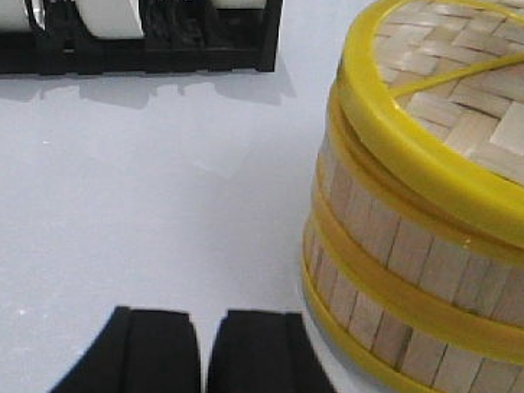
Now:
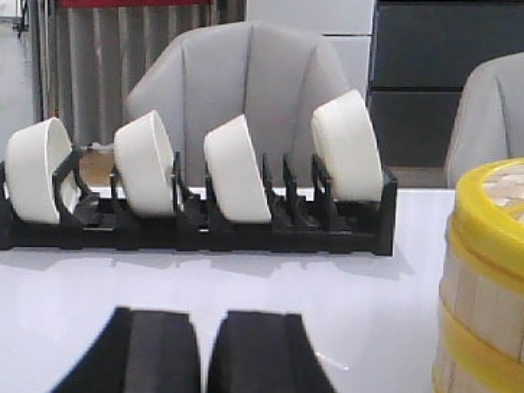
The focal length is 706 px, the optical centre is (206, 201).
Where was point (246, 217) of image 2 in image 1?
[116, 34]
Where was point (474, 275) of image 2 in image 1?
[348, 175]
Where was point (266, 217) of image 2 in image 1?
[138, 34]
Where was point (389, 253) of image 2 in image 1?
[271, 69]
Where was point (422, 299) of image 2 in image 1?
[303, 130]
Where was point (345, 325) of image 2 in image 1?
[222, 170]
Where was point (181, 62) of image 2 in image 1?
out of view
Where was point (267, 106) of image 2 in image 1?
out of view
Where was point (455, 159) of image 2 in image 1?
out of view
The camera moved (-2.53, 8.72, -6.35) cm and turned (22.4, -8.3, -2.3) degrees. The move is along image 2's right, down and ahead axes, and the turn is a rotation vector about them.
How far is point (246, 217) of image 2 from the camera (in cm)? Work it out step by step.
In image 1: (116, 34)
Lens distortion: small
With the camera's turn undone = (116, 34) rotated by (-22.4, 8.3, 2.3) degrees = (222, 313)
Disparity in y = 313 - 217 = 96 px
Pixels from centre = 313 - 201 = 112 px
Depth = (focal length * move down - pixels from centre * move ahead) / disparity = (706 * 8.72 - 112 * (-6.35)) / 96 = (6156.32 - (-711.2)) / 96 = 6867.52 / 96 = 71.5 cm
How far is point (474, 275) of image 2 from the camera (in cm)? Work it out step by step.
In image 1: (348, 175)
Lens distortion: small
With the camera's turn undone = (348, 175) rotated by (-22.4, 8.3, 2.3) degrees = (469, 477)
Disparity in y = 477 - 275 = 202 px
Pixels from centre = 477 - 201 = 276 px
Depth = (focal length * move down - pixels from centre * move ahead) / disparity = (706 * 8.72 - 276 * (-6.35)) / 202 = (6156.32 - (-1752.6)) / 202 = 7908.92 / 202 = 39.2 cm
